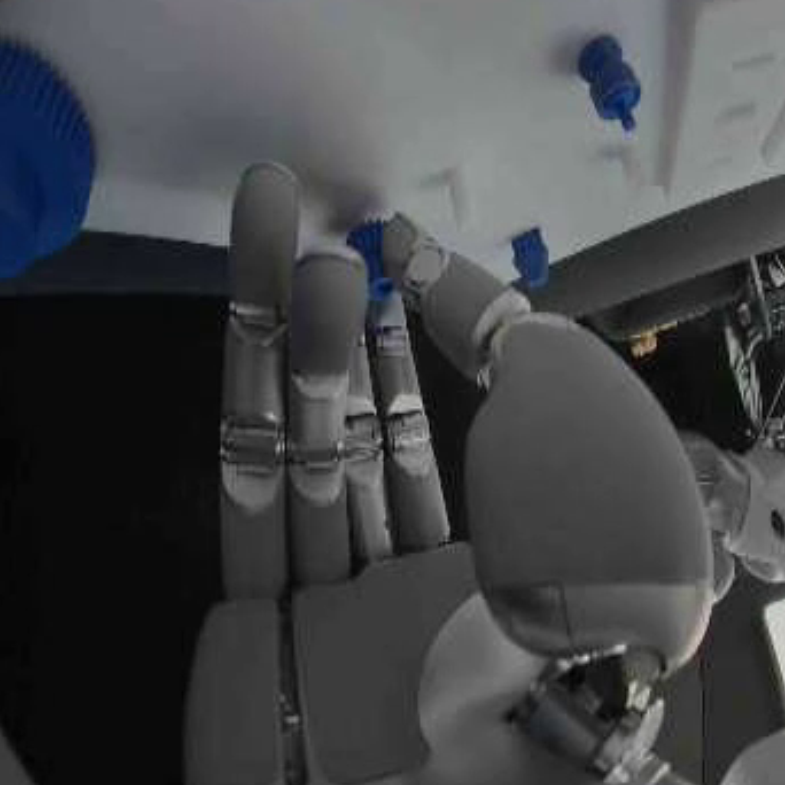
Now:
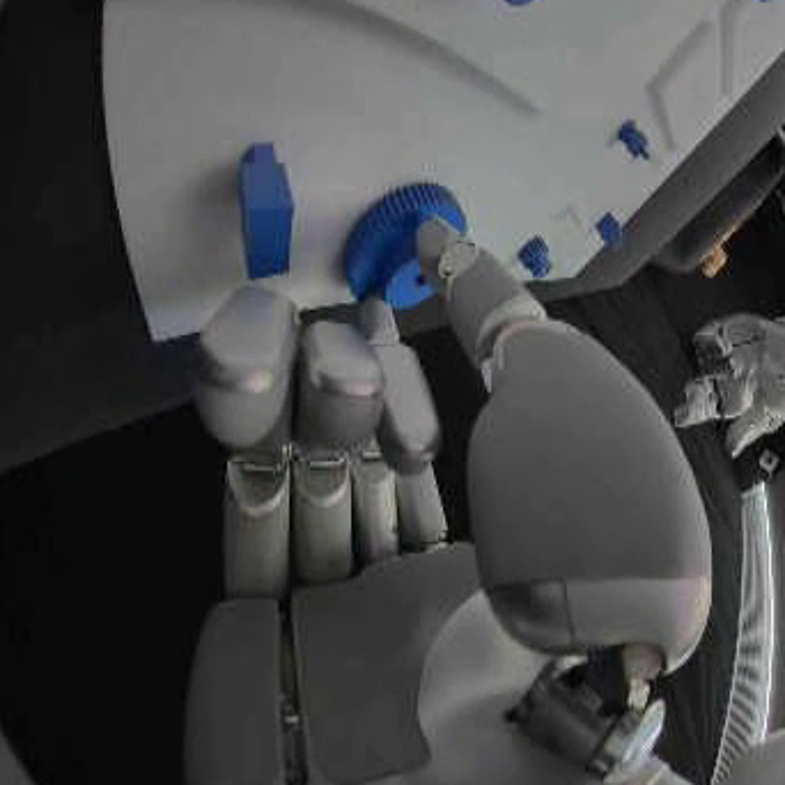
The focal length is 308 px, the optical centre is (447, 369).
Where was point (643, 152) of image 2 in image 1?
[625, 113]
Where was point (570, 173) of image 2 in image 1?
[446, 85]
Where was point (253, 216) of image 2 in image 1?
moved
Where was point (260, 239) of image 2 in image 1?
moved
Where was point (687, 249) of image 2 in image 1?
[626, 319]
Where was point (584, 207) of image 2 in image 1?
[486, 193]
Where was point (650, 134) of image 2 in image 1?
[642, 120]
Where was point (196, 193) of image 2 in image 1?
moved
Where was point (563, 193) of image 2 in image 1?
[431, 133]
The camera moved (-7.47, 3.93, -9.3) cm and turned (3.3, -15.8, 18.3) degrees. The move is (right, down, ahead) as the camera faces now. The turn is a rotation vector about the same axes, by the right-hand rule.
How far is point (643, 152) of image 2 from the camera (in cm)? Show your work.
In image 1: (625, 113)
Lens distortion: too large to triangulate
Depth by eye ≈ 14.7 cm
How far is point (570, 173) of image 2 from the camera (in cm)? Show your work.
In image 1: (446, 85)
Lens distortion: too large to triangulate
Depth by eye ≈ 16.6 cm
